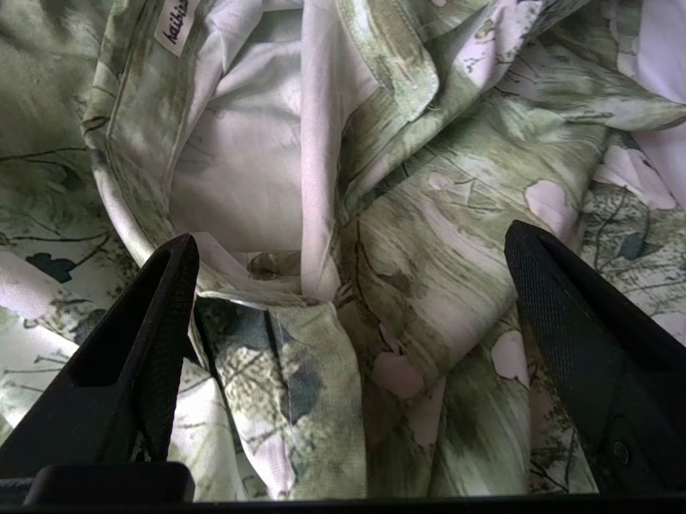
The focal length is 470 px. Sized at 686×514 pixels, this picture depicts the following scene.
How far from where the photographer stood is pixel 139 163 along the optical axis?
7.70 inches

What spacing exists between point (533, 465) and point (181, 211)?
21.9 centimetres

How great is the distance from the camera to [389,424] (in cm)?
18.2

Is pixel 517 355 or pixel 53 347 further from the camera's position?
pixel 517 355

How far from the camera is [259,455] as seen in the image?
0.15 metres

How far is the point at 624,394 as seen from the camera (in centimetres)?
8.2

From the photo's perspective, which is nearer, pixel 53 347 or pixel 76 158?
pixel 53 347

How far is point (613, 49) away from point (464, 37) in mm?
140

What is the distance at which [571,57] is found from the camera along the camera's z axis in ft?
0.95

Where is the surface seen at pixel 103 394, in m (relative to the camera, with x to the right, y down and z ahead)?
(-0.040, 0.023, 0.073)

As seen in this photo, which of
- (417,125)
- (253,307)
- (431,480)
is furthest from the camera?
(417,125)

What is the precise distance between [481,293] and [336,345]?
83mm

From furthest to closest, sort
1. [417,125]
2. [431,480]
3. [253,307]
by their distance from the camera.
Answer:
1. [417,125]
2. [431,480]
3. [253,307]

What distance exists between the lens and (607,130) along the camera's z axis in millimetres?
261

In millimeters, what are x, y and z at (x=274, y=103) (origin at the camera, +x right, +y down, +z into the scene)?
(-35, -78, 232)

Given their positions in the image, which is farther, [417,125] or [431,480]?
[417,125]

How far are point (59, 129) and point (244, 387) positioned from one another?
148 millimetres

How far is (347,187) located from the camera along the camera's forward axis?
23.4 cm

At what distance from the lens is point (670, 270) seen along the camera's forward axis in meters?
0.27

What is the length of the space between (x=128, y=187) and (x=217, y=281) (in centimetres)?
6.6

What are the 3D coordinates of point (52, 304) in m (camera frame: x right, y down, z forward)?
(-0.089, 0.014, 0.133)

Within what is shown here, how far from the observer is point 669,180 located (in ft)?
1.04

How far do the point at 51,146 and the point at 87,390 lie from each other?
0.17m
